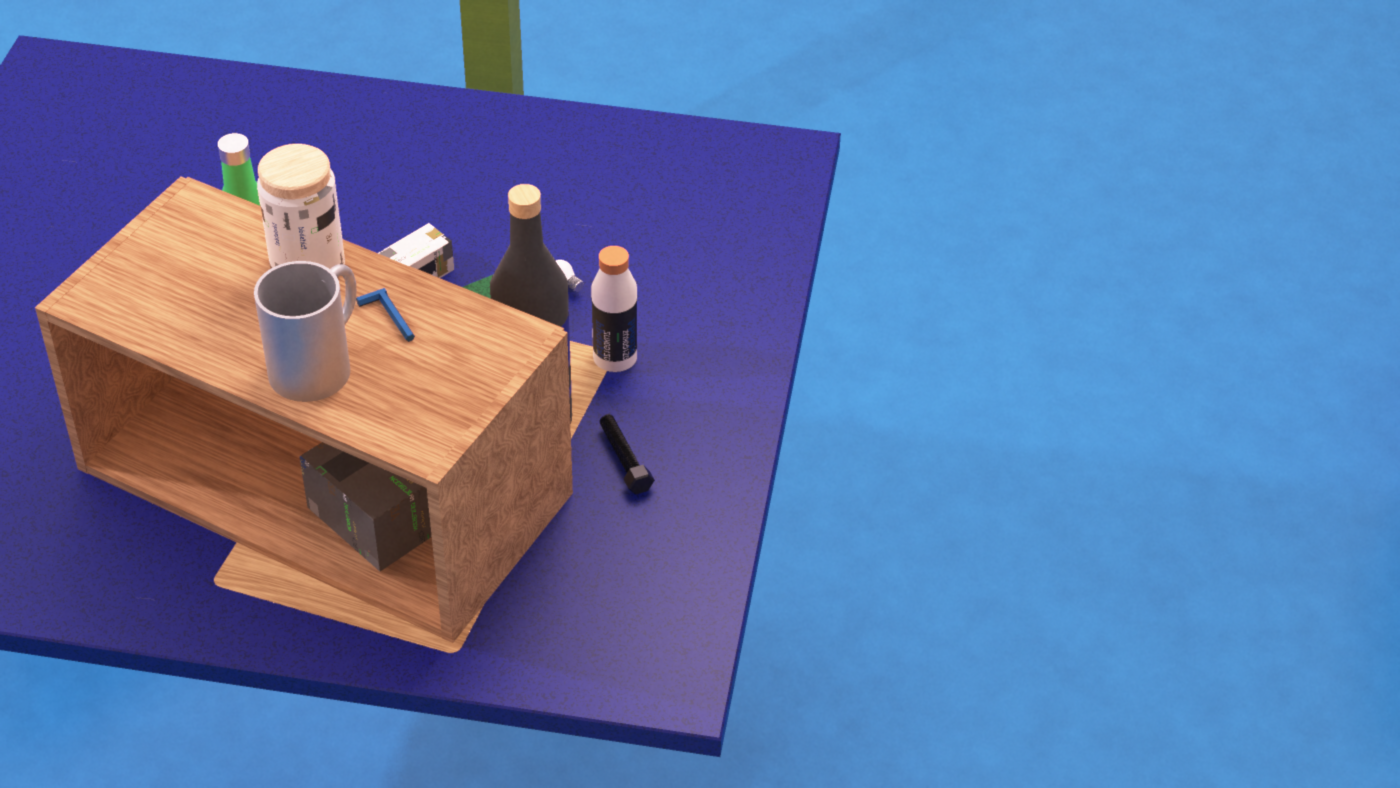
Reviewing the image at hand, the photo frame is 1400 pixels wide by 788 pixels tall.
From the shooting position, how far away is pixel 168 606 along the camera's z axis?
215.9 centimetres

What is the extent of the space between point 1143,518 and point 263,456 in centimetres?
165.7

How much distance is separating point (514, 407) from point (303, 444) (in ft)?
1.078

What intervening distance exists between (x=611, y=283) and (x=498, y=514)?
1.018 feet

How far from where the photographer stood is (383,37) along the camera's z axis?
4314 millimetres

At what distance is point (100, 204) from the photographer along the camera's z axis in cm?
256.3

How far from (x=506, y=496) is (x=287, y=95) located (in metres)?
0.803

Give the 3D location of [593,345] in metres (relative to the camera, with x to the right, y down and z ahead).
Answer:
(-0.112, -0.051, 2.384)

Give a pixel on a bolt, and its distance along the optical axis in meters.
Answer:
[634, 471], 2.257 meters

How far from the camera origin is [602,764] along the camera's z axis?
315.5 cm

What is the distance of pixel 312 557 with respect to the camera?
2188 mm

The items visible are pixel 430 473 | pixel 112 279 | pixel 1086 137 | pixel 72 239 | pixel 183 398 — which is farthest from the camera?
pixel 1086 137

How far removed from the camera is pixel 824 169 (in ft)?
8.619

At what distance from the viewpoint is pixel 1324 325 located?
3801 millimetres

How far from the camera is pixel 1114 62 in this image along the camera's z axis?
4298 mm

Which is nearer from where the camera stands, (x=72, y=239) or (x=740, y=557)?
(x=740, y=557)

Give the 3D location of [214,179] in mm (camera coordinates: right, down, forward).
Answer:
(-556, -246, 2596)

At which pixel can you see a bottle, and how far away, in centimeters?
(614, 312), 232.7 centimeters

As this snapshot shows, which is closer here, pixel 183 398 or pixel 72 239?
pixel 183 398
